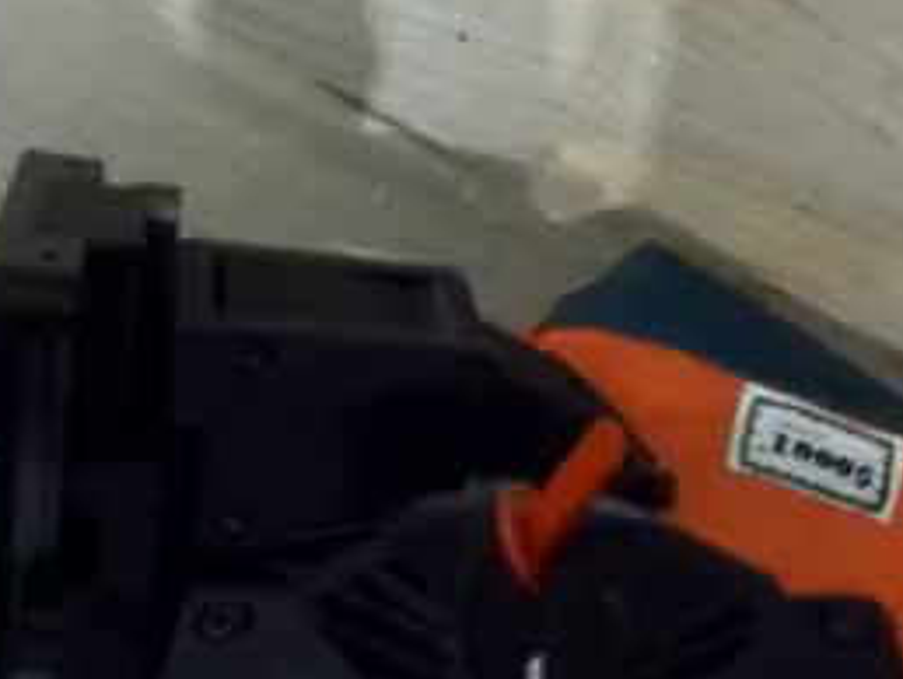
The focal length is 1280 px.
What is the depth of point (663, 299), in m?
0.283
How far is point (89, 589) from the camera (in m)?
0.192
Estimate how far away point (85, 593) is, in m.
0.192
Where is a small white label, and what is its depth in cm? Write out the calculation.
Pixel: (810, 449)
Edges: (735, 424), (901, 481)
Size in the image = sqrt((901 - 735)^2 + (481 - 424)^2) = 176 px
Real size ≈ 3.2 cm
Depth = focal length * real size / size in the image = 1280 * 3.2 / 176 = 23.3 cm
